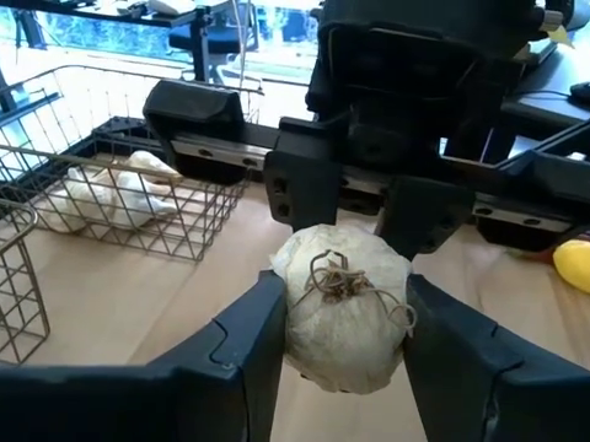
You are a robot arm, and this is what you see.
* **farther from camera (the whitish garlic bulb seen at (343, 306) vs point (7, 64)):** point (7, 64)
* **camera range to point (268, 62):** 290.0 cm
* **Euclidean distance the whitish garlic bulb seen at (343, 306) to point (7, 64):** 376.3 cm
* **point (98, 383) distance from viewpoint:** 3.5 cm
* **distance from camera to point (314, 409):** 30.3 cm
* **direct distance point (98, 383)–point (379, 33):** 11.4 cm
* **viewer distance to point (468, 211):** 14.2 cm
* **point (515, 165) observed depth:** 15.0 cm
